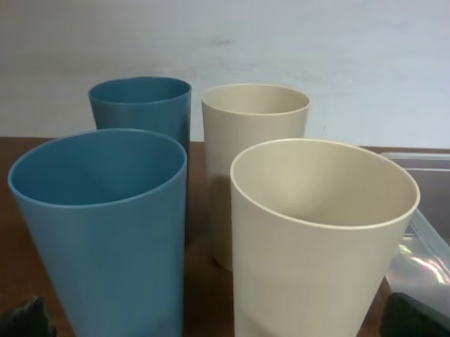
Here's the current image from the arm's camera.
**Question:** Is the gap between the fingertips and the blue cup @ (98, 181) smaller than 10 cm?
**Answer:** No

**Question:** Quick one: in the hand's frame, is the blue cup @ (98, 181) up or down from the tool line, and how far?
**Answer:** 2.3 cm down

